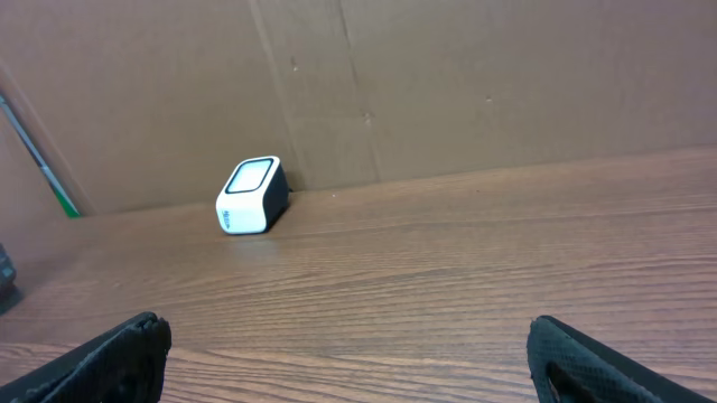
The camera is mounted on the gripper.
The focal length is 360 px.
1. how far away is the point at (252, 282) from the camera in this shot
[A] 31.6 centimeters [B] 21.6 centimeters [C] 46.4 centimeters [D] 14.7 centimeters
[C] 46.4 centimeters
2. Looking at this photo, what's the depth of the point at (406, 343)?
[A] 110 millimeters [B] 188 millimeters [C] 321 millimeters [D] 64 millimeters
[C] 321 millimeters
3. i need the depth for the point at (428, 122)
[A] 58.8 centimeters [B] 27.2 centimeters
[A] 58.8 centimeters
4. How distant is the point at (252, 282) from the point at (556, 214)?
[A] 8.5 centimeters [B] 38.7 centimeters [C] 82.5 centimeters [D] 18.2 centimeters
[B] 38.7 centimeters
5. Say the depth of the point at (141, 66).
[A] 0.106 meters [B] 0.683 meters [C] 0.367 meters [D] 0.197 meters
[B] 0.683 meters
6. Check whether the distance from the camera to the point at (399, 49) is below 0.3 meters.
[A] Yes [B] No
[B] No
